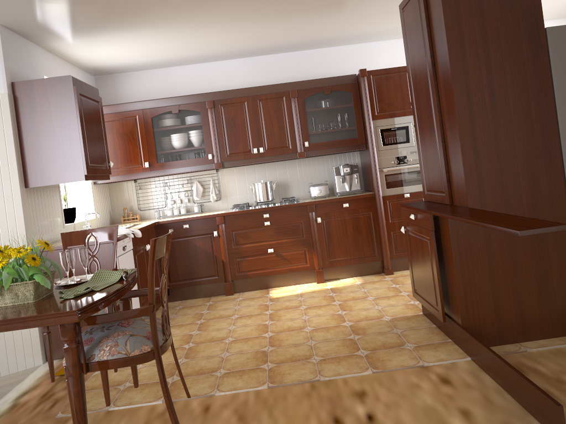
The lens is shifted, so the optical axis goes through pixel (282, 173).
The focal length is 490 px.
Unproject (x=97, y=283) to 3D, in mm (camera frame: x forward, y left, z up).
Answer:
(2060, 782, -467)

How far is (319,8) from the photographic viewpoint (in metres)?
4.05

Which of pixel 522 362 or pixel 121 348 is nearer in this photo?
pixel 121 348

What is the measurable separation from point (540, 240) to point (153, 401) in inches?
90.8

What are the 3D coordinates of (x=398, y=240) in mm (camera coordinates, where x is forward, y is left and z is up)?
(4857, -1146, -671)

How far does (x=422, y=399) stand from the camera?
2280mm

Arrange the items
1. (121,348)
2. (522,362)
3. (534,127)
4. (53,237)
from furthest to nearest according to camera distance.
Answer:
(53,237) → (534,127) → (522,362) → (121,348)

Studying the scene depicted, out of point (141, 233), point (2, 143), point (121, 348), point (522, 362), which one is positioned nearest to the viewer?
point (121, 348)

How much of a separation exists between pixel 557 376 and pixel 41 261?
2380mm

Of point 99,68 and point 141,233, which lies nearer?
point 141,233

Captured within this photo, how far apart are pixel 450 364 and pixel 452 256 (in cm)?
57

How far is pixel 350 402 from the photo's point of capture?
2.34 m

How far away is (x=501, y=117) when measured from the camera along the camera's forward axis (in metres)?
2.75

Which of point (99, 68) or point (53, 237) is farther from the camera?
point (99, 68)

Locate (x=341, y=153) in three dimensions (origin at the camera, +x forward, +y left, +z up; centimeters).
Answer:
(543, -65, 21)

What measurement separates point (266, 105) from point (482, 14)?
2.55 m

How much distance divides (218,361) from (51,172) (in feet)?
5.95

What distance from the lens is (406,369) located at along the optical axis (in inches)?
103

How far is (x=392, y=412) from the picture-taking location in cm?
219

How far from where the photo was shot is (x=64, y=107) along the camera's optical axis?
3.56 meters

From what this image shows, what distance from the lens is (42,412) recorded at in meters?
2.68

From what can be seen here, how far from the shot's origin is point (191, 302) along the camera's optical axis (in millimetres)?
4711

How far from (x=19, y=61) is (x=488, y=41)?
3.32 meters
